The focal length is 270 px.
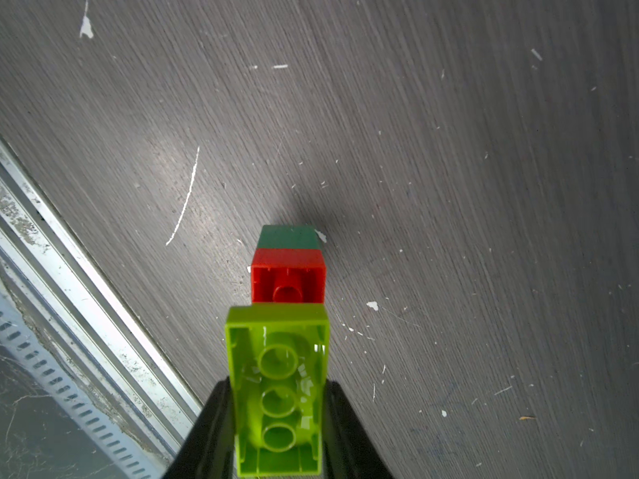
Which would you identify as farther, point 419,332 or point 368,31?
point 419,332

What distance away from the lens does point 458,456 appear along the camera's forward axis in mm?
298

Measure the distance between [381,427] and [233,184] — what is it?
0.857 ft

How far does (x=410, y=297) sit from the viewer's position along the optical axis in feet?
0.774

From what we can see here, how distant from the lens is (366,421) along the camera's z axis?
0.275m

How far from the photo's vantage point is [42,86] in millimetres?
162

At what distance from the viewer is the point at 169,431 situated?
0.853 ft

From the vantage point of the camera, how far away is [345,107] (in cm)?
18.7

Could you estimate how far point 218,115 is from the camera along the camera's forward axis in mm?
180

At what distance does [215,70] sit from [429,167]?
160 millimetres

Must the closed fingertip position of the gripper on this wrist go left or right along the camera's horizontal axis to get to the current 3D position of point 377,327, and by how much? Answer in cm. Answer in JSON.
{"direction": "right", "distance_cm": 6.1}

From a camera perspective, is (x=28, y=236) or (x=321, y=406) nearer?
(x=321, y=406)

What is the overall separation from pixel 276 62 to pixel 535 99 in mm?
173

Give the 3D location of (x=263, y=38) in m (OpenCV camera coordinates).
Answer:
(-0.037, -0.120, 0.170)

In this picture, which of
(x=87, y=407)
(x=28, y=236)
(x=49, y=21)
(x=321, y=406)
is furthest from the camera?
(x=87, y=407)

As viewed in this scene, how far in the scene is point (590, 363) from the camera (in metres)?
0.271

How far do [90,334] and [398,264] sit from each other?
0.914 feet

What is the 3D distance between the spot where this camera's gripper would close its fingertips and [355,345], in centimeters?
16.3

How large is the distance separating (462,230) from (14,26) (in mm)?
338

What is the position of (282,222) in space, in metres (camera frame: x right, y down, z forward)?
(-0.030, -0.012, 0.206)

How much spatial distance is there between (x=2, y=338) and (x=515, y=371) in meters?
0.472

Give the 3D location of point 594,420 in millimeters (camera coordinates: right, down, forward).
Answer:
(259, 161, 294)

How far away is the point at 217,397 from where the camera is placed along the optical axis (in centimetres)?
7.6

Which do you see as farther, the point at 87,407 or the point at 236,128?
the point at 87,407

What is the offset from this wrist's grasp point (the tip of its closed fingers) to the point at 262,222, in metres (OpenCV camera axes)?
(-0.033, -0.064, 0.111)

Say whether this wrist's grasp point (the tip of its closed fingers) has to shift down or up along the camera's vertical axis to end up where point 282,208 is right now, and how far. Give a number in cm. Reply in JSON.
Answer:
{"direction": "up", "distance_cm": 7.3}

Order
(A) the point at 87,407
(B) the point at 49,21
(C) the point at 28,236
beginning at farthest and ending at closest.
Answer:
(A) the point at 87,407 → (C) the point at 28,236 → (B) the point at 49,21
